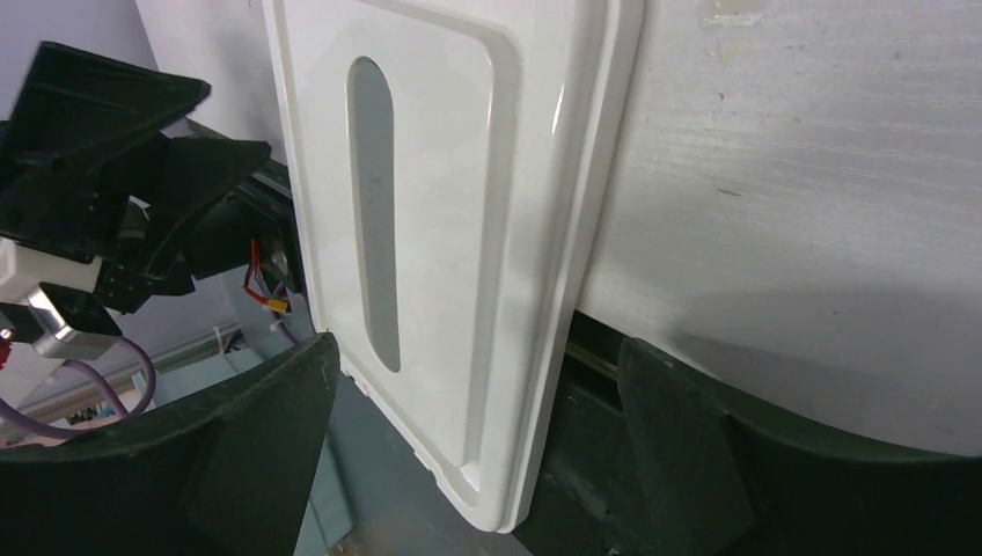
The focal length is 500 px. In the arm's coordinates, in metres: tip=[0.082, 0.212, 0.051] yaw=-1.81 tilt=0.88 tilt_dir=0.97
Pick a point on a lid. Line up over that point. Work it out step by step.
Lid: pixel (452, 97)
Going straight down, the gripper lands at: (572, 283)
Offset right in the image ≈ -0.068 m
Offset up in the image ≈ 0.048 m
Image right, in the arm's axes = (cos(yaw), sin(yaw)) = (cos(-1.81), sin(-1.81)) = (-0.237, -0.972)
Image up, in the arm's axes = (-sin(yaw), cos(yaw)) = (0.972, -0.237)
Move = offset right · image right + offset up · image up = -0.068 · (-0.237, -0.972) + 0.048 · (0.972, -0.237) = (0.063, 0.055) m
Target = tip + move = (0.082, 0.212) + (0.063, 0.055) = (0.145, 0.267) m
Length of the move = √(0.063² + 0.055²) = 0.084 m
Lined up before the move (within 0.02 m)? 0.084 ≥ 0.02, so no
